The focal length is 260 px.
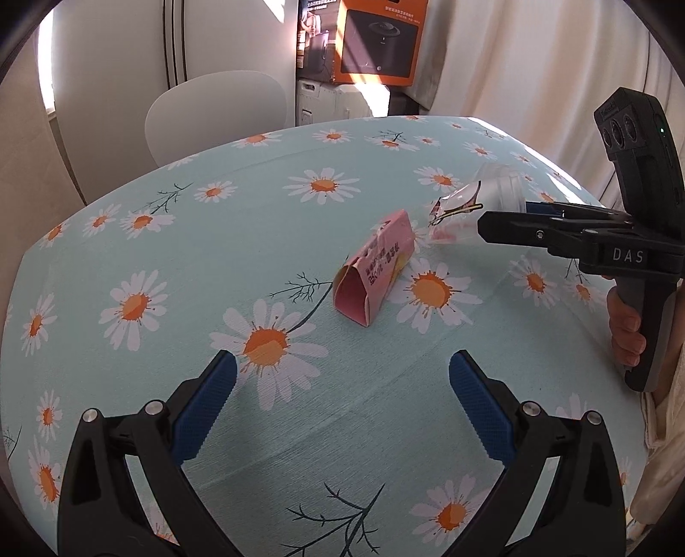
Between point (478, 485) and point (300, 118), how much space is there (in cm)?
127.7

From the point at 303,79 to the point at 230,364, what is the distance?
45.93 inches

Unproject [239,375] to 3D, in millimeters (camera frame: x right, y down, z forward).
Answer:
(-51, 48, 118)

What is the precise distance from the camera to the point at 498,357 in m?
0.133

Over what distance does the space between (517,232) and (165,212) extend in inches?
10.56

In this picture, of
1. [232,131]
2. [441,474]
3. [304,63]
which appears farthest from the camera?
[304,63]

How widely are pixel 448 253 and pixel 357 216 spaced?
76 mm

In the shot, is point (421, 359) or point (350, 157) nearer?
point (421, 359)

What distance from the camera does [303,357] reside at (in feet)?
0.421

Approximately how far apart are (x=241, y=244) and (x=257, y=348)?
8.0 cm

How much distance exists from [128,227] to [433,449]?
0.283 metres

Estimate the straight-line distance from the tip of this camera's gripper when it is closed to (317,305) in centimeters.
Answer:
3.0

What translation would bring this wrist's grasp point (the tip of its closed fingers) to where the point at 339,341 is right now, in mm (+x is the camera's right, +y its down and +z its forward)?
(-1, -2, 5)

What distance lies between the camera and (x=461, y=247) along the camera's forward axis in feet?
0.631

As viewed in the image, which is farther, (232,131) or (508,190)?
(232,131)

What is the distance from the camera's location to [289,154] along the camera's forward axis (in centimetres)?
27.1

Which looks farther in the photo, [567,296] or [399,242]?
[567,296]

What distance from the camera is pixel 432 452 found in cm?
10.0

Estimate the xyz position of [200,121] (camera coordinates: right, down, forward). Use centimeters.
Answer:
(-35.6, -39.6, 50.7)

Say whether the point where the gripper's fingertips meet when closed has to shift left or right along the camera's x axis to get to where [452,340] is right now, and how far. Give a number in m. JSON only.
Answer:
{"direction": "right", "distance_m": 0.064}

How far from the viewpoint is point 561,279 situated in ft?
0.597

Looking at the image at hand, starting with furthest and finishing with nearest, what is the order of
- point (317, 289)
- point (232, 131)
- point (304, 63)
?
1. point (304, 63)
2. point (232, 131)
3. point (317, 289)

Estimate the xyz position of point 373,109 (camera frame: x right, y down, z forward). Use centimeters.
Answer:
(12.6, -67.3, 89.0)

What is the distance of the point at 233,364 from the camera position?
10.8 centimetres

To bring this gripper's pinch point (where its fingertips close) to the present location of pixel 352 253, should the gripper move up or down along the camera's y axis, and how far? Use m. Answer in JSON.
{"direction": "up", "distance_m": 0.052}

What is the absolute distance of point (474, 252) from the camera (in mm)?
190

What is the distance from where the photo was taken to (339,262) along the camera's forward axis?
0.560 feet
